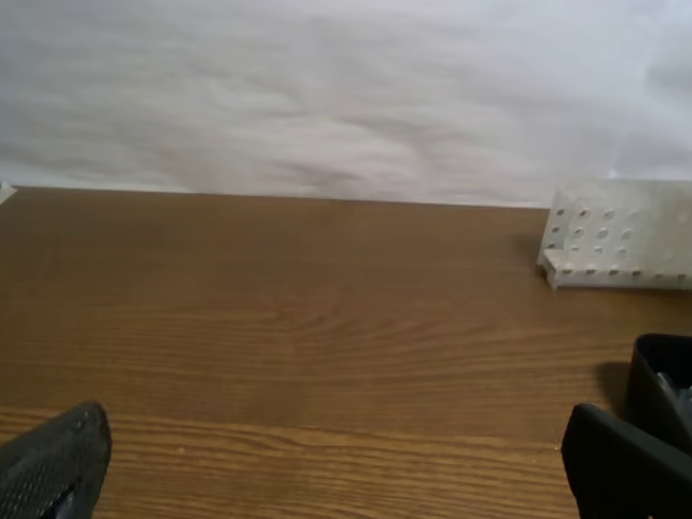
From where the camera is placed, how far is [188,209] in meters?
0.599

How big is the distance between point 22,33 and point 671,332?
30.59 inches

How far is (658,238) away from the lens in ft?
1.435

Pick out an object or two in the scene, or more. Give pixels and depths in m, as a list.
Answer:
- rack [659,234]: 0.436 m

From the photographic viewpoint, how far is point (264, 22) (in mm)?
534

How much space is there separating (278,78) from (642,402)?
1.612 ft

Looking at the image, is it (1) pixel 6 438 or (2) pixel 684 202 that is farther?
(2) pixel 684 202

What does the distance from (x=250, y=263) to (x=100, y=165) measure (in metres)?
0.314

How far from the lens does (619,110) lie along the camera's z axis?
562mm

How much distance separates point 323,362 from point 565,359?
192mm

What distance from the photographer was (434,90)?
562 millimetres

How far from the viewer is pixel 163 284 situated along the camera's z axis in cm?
45.0

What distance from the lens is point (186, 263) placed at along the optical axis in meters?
0.485

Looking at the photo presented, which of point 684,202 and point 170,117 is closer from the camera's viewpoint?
point 684,202

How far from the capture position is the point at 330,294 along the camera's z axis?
44.1 centimetres

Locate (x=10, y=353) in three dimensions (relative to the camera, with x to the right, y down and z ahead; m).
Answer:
(-0.268, 0.075, 0.362)

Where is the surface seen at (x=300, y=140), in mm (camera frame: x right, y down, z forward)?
(-59, -154, 603)

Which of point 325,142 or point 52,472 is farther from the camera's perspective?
point 325,142
